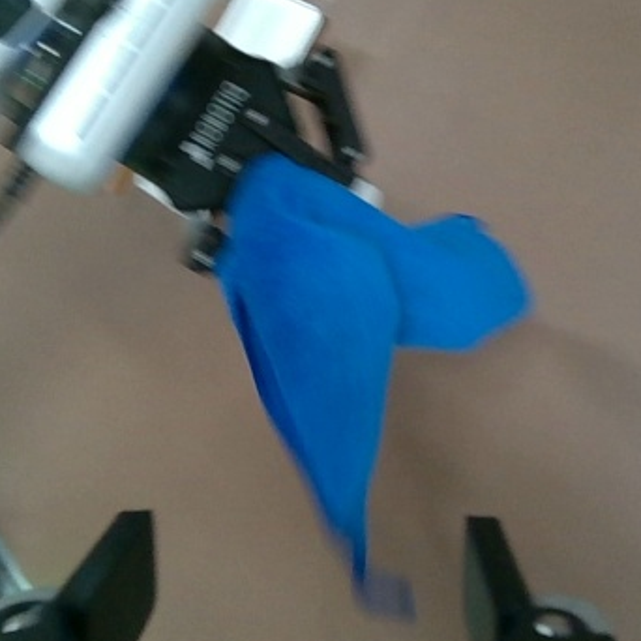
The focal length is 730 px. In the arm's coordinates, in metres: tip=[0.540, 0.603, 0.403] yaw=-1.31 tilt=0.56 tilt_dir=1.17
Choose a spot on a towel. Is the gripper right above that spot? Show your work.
Towel: pixel (332, 283)
Going straight down, the gripper lands at: (594, 467)
Error right in the image ≈ -0.032 m
Error up in the image ≈ 0.077 m
Image right, in the arm's axes = (cos(yaw), sin(yaw)) = (cos(-1.31), sin(-1.31)) = (0.258, -0.966)
Image up, in the arm's axes = (-sin(yaw), cos(yaw)) = (0.966, 0.258)
Move = error right × image right + error up × image up = -0.032 × (0.258, -0.966) + 0.077 × (0.966, 0.258) = (0.066, 0.051) m
New position = tip + move = (0.540, 0.603) + (0.066, 0.051) = (0.606, 0.654) m
Length of the move = √(0.066² + 0.051²) = 0.083 m
Lined up (within 0.02 m)? 0.083 ≥ 0.02, so no
